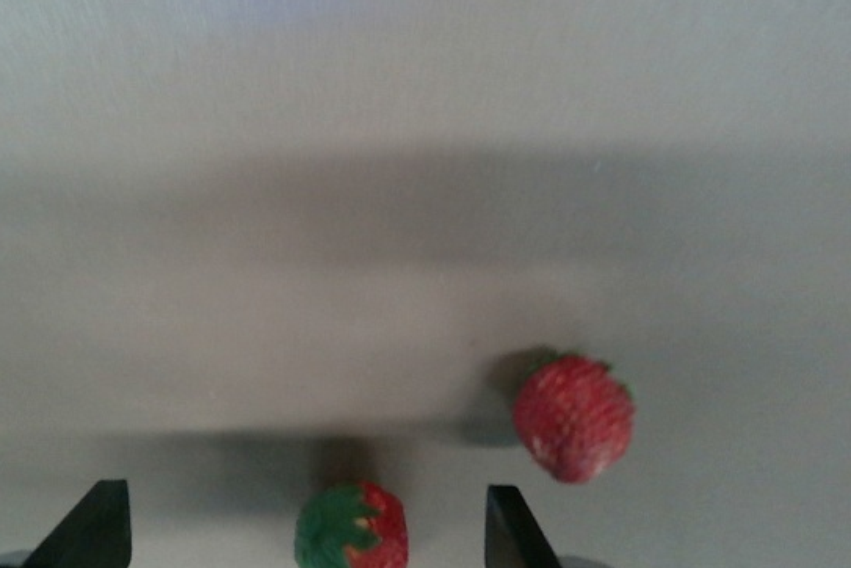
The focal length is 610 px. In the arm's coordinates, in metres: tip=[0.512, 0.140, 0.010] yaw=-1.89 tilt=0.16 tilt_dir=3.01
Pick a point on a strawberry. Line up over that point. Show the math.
Strawberry: pixel (351, 543)
Where the gripper would land: (314, 461)
Gap right in the image ~ 0.009 m
Gap up in the image ~ -0.010 m
Image right, in the arm's axes = (cos(yaw), sin(yaw)) = (cos(-1.89), sin(-1.89)) = (-0.314, -0.949)
Image up, in the arm's axes = (-sin(yaw), cos(yaw)) = (0.949, -0.314)
Move = gap right * image right + gap up * image up = 0.009 * (-0.314, -0.949) + (-0.010) * (0.949, -0.314) = (-0.012, -0.005) m
Goal = tip + move = (0.512, 0.140) + (-0.012, -0.005) = (0.500, 0.135) m
Distance to move = sqrt((-0.012)**2 + (-0.005)**2) = 0.013 m
Lined up already (within 0.02 m)? 0.013 < 0.02, so yes
